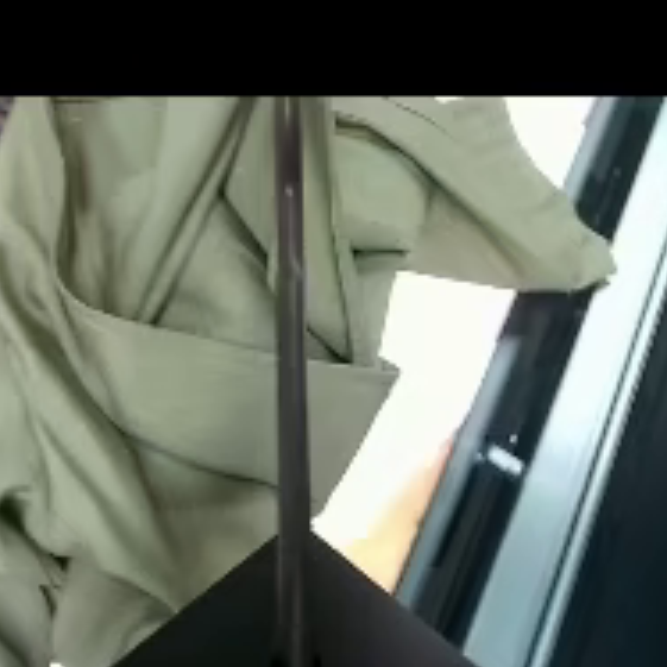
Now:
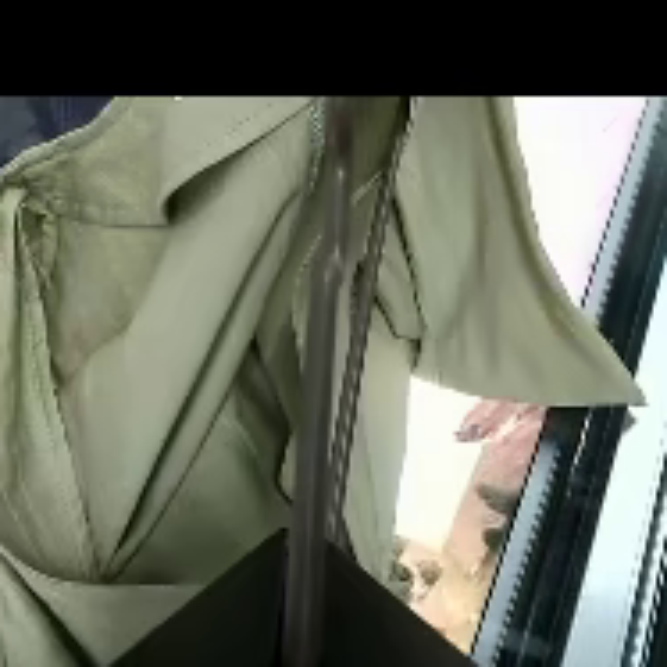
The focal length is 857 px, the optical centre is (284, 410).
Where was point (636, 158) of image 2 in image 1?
out of view
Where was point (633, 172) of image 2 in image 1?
out of view
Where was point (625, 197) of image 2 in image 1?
out of view
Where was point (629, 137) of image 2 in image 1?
out of view
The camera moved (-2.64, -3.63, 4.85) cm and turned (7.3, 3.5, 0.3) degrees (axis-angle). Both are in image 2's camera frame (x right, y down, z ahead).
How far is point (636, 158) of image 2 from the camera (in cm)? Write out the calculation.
Same point in image 1: out of view, so can't triangulate
Estimated depth ≈ 61.7 cm
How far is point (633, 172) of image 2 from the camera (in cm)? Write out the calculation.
Same point in image 1: out of view, so can't triangulate
Estimated depth ≈ 60.8 cm
